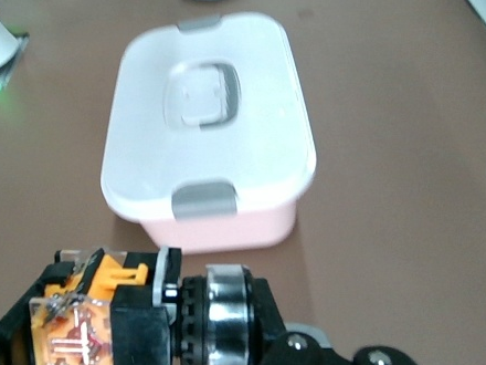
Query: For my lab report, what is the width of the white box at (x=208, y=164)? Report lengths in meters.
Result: 0.234m
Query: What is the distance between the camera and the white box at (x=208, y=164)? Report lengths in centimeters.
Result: 46.1cm
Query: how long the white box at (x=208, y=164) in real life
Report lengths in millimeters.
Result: 333mm
